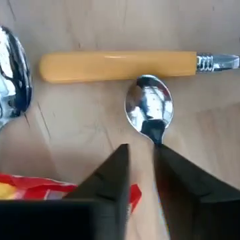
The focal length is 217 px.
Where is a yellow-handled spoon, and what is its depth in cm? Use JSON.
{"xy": [120, 66], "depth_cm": 13.0}
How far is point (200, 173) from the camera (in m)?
0.072
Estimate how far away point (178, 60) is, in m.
0.124
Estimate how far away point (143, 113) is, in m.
0.123
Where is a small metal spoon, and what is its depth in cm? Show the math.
Pixel: (147, 107)
Edges: (137, 130), (161, 81)
Size in pixels = √((161 - 137)² + (130 - 81)²) = 55 px
Physical size ≈ 3.1 cm
Distance from the camera = focal length · physical size / size in pixels = 217 · 3.1 / 55 = 12.2 cm
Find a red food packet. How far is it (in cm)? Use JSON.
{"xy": [47, 186], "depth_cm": 14.1}
